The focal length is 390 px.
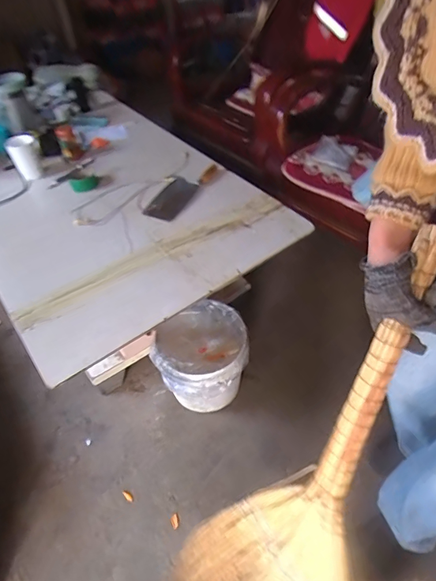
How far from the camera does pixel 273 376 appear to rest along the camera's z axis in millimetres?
1323

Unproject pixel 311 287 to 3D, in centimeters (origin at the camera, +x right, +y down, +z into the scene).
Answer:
(34.7, -1.0, 144.7)

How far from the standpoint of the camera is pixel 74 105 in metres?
1.57

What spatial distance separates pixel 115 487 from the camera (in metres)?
1.02

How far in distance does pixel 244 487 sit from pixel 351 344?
66.0 centimetres

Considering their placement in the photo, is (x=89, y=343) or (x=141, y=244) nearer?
(x=89, y=343)

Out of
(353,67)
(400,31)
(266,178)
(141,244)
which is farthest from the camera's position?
(353,67)

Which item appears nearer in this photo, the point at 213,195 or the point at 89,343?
the point at 89,343

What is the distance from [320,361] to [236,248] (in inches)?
23.41

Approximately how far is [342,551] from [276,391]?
0.75 m

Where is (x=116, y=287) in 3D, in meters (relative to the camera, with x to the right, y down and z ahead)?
(-0.237, -0.006, 0.906)

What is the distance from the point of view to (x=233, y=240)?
3.465 ft

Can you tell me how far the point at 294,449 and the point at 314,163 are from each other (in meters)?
1.09

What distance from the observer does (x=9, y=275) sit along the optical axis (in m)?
1.03

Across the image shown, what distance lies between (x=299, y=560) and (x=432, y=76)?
25.35 inches

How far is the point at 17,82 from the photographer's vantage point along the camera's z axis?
1242 millimetres

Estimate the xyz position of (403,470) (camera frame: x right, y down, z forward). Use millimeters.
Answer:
(371, 360, 778)

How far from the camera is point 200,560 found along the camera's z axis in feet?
2.41

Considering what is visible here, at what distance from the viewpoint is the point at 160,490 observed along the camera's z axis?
40.04 inches

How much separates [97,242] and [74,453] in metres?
0.60

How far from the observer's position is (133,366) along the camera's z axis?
1242mm

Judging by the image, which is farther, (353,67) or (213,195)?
(353,67)

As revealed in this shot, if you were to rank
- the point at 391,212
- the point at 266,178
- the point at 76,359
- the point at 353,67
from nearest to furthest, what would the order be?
the point at 391,212
the point at 76,359
the point at 266,178
the point at 353,67
